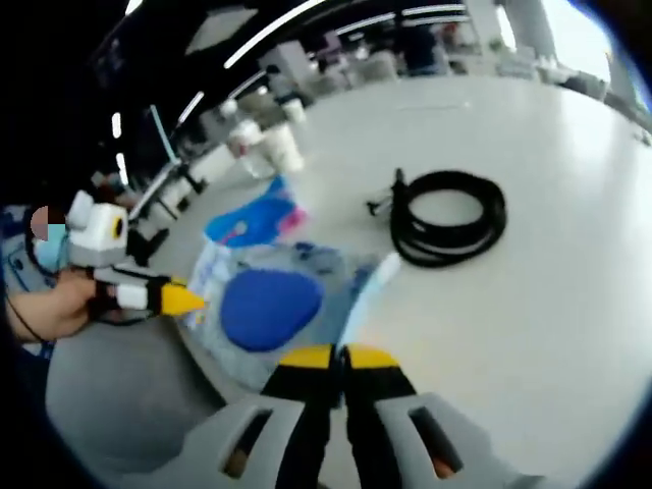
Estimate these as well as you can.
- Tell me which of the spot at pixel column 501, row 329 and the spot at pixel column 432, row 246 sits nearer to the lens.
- the spot at pixel column 501, row 329
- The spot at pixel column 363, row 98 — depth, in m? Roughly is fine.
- about 0.66 m
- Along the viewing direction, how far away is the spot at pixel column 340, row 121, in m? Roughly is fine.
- about 0.50 m
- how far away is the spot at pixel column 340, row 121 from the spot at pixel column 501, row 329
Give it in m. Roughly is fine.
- about 0.56 m
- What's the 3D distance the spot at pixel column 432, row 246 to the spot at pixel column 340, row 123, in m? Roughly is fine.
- about 0.45 m
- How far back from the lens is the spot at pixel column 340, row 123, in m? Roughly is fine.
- about 0.48 m
